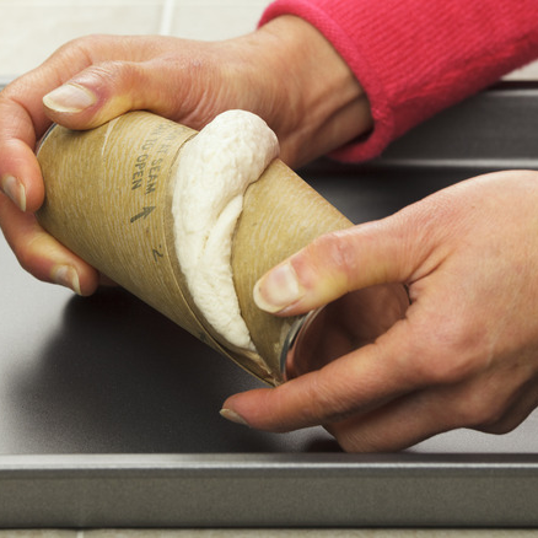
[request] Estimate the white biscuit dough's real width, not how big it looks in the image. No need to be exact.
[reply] Approx. 1 inch
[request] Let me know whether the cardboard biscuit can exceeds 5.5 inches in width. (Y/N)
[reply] N
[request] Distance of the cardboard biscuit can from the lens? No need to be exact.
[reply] Approx. 24 inches
